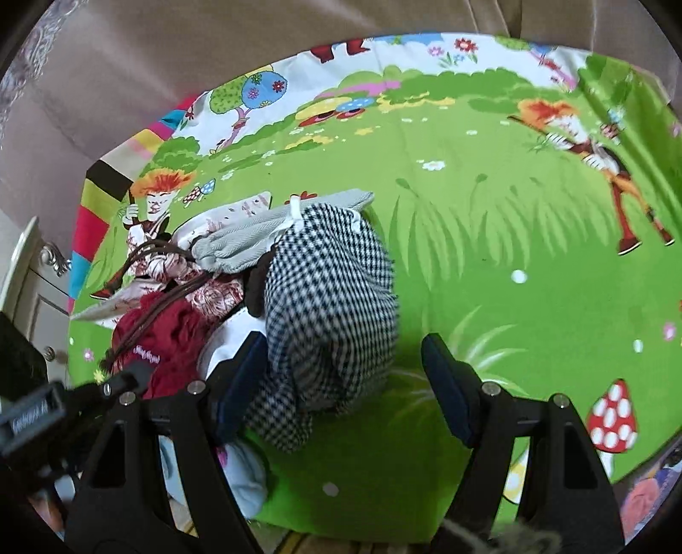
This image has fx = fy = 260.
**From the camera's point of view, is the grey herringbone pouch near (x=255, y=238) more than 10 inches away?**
no

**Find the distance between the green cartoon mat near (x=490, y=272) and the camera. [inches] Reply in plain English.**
From the lens, the green cartoon mat near (x=490, y=272) is about 6.0 inches away.

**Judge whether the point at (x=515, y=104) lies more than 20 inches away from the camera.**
no

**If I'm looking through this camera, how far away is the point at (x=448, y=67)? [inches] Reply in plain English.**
The distance between the lens and the point at (x=448, y=67) is 12.7 inches.

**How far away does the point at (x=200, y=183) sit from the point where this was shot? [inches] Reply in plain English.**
In camera coordinates, the point at (x=200, y=183) has a depth of 13.1 inches.

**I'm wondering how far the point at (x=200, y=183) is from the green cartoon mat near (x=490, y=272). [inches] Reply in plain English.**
Measured point to point, the green cartoon mat near (x=490, y=272) and the point at (x=200, y=183) are 14.9 inches apart.

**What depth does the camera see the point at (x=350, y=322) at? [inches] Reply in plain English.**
The depth at the point at (x=350, y=322) is 3.9 inches.

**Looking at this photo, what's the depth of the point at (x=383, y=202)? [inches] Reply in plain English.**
Judging by eye, the point at (x=383, y=202) is 8.2 inches from the camera.

